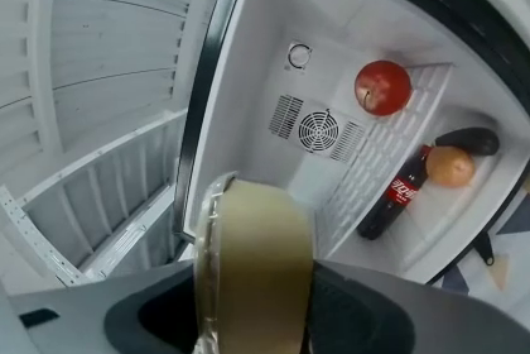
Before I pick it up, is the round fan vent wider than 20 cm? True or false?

false

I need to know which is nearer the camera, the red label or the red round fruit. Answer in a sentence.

That's the red round fruit.

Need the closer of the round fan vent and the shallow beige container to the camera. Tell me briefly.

Should be the shallow beige container.

